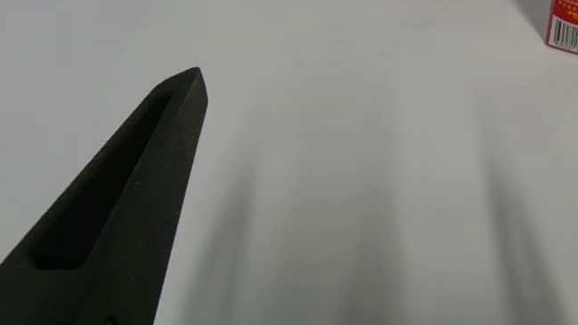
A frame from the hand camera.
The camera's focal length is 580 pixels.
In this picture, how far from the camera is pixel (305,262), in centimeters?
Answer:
21.8 centimeters
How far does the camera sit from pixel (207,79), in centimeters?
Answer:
30.7 centimeters
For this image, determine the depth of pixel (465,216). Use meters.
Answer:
0.219 meters
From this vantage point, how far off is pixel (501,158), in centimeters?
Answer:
23.5 centimeters
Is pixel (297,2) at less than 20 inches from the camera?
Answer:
Yes
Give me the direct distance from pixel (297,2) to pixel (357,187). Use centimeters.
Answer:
15.5 centimeters
